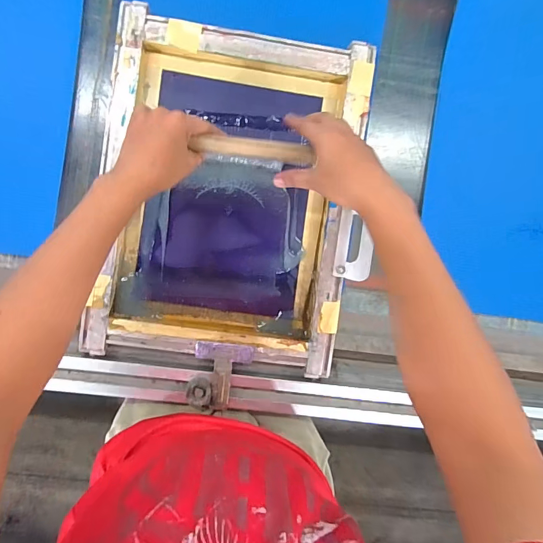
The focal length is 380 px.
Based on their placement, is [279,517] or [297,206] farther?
[297,206]

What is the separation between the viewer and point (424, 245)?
1.180 feet

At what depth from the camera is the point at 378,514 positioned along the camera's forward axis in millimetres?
1471

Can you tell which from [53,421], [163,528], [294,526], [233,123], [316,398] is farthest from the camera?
[53,421]

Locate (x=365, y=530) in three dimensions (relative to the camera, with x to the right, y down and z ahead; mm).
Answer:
(322, 909, 1464)

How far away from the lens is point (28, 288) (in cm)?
30.5

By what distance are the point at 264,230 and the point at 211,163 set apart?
131mm

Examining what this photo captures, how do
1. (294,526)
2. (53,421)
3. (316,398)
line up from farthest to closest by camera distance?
1. (53,421)
2. (316,398)
3. (294,526)

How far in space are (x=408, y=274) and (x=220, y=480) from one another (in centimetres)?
25.3

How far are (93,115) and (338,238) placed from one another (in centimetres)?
40.6

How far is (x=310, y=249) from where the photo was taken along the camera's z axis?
59.1cm

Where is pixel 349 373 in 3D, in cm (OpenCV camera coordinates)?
(11.9, 15.7, 62.7)

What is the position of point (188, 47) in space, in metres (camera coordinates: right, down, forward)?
(-0.119, -0.320, 0.501)

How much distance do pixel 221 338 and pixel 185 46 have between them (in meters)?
0.424

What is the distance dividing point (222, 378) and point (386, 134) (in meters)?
0.448

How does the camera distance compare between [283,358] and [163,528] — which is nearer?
[163,528]

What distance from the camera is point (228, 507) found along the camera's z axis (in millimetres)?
324

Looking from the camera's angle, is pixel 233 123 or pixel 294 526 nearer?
pixel 294 526

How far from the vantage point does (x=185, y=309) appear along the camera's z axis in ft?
1.898

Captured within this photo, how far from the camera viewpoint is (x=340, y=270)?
0.569 meters

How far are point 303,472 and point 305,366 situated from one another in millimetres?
178

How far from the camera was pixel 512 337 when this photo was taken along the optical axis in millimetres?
663

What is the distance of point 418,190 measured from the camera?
60.9cm
